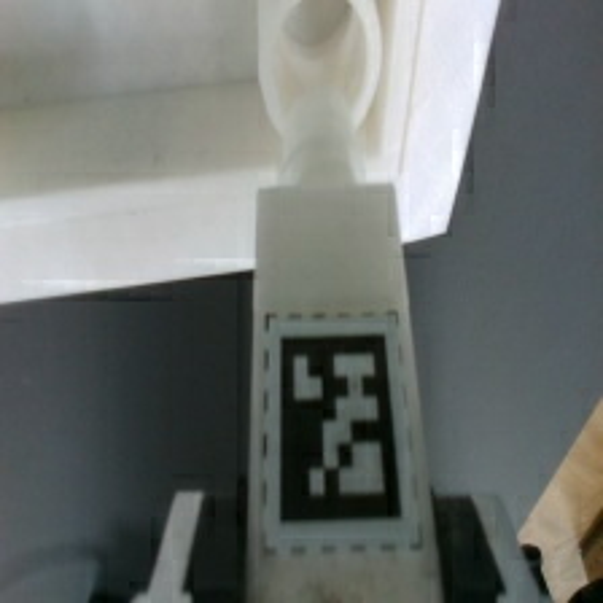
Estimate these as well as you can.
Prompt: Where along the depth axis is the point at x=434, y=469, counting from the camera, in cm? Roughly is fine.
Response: 32 cm

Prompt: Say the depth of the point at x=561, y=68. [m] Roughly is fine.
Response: 0.16 m

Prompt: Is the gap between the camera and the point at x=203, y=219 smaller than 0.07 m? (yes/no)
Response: No

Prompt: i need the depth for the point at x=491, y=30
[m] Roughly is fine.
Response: 0.12 m

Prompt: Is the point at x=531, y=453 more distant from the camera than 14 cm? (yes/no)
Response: Yes

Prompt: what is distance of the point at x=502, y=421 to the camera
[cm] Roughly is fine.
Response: 29 cm

